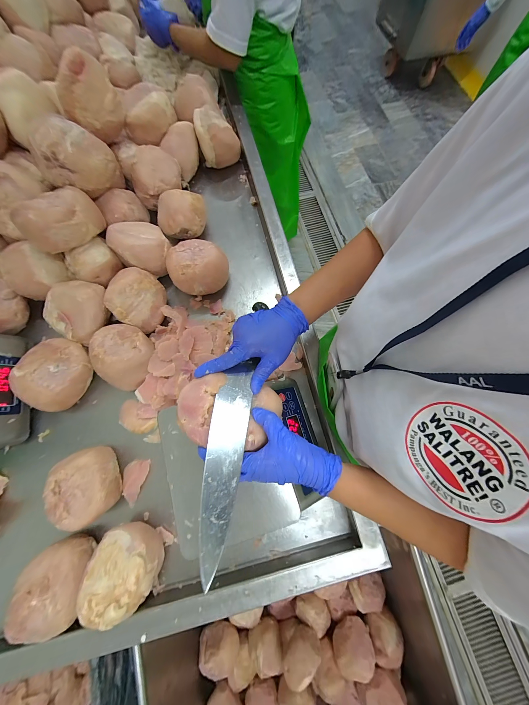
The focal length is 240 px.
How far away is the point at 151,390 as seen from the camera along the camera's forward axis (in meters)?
0.509

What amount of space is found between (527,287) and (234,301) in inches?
20.03

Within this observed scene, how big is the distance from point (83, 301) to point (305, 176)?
1.907 m

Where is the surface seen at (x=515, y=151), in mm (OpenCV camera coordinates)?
(174, -140, 165)

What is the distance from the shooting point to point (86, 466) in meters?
0.416

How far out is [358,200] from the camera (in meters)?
1.674

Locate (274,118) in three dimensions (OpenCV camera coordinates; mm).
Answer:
(37, -863, 876)

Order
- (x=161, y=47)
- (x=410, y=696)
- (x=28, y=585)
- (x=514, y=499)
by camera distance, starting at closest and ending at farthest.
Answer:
(x=514, y=499)
(x=28, y=585)
(x=410, y=696)
(x=161, y=47)

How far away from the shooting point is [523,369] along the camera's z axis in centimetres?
14.5

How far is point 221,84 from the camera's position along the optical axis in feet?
2.606

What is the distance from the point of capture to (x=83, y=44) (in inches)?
30.61

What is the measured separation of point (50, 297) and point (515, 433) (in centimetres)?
74.1

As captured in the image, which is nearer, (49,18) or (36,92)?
(36,92)

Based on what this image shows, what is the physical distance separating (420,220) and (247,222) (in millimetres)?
511

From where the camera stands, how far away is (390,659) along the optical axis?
0.704 meters

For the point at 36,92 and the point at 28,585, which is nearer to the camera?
the point at 28,585

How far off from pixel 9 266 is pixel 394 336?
2.431 ft

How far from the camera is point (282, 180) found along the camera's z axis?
3.701ft

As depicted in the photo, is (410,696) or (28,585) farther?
(410,696)

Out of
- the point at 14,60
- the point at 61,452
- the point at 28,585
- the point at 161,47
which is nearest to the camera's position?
the point at 28,585

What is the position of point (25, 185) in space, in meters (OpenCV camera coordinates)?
(-0.498, -0.347, 0.494)

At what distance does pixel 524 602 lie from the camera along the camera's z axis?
19.6cm

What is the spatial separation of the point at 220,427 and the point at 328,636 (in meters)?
0.949
